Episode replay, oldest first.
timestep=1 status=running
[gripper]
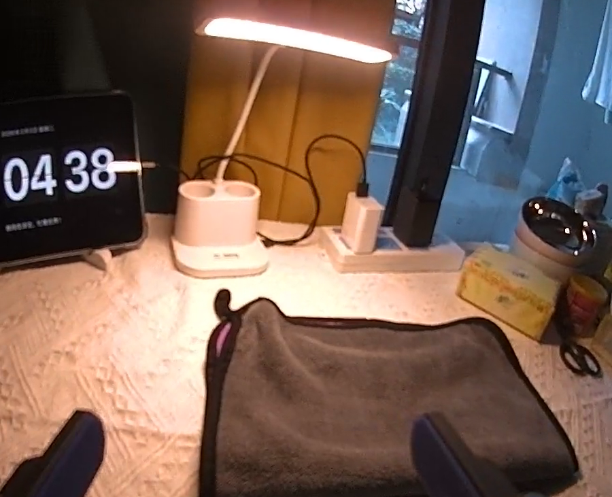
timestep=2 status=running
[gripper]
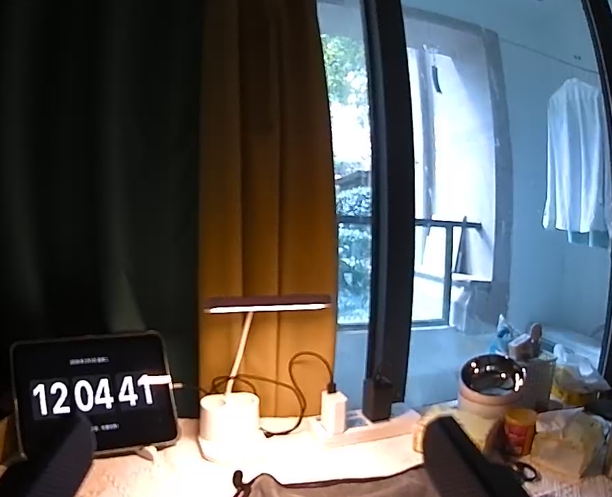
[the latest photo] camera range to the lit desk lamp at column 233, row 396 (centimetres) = 61.5
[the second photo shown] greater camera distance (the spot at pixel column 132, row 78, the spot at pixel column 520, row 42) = spot at pixel column 520, row 42
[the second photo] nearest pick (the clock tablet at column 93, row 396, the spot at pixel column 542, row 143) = clock tablet at column 93, row 396
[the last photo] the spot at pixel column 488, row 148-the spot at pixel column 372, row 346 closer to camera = spot at pixel column 372, row 346
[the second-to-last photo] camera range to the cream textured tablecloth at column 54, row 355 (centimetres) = 27.7
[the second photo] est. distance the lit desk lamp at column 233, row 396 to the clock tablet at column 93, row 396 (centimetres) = 22.0
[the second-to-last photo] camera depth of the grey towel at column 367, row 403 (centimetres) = 29.4
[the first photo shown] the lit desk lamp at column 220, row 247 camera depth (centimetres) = 45.7
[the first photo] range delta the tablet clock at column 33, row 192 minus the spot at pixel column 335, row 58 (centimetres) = -7.3
